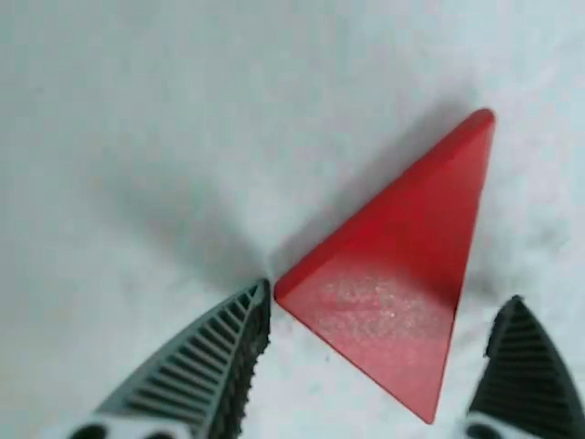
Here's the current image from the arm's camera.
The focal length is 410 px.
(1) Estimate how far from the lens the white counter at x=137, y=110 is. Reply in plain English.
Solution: The white counter at x=137, y=110 appears at a camera distance of 0.096 meters.
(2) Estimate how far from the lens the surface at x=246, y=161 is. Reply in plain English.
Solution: The surface at x=246, y=161 appears at a camera distance of 0.101 meters.
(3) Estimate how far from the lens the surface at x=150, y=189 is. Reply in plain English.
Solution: The surface at x=150, y=189 appears at a camera distance of 0.104 meters.
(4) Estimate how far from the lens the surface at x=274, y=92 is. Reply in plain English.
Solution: The surface at x=274, y=92 appears at a camera distance of 0.095 meters.
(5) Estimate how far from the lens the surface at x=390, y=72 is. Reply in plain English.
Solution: The surface at x=390, y=72 appears at a camera distance of 0.093 meters.
